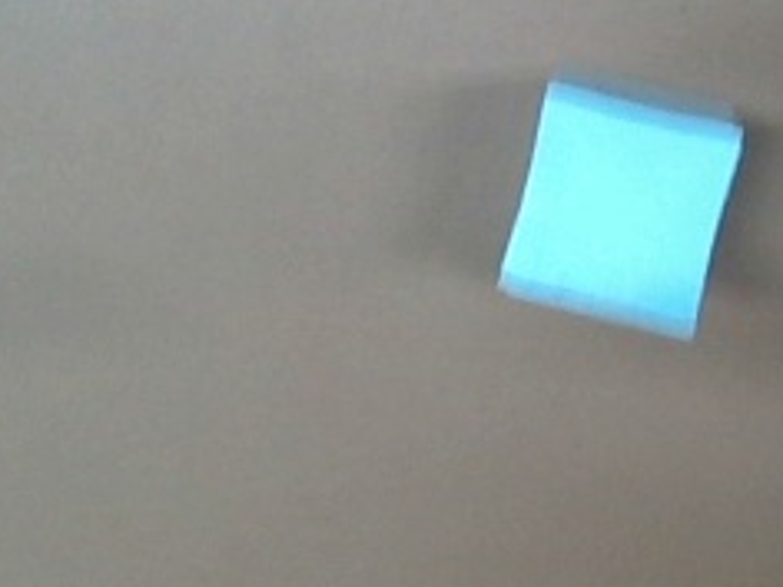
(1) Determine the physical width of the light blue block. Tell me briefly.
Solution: Just about 5.4 centimetres.
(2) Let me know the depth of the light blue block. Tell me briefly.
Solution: Depth: 36.8 centimetres.
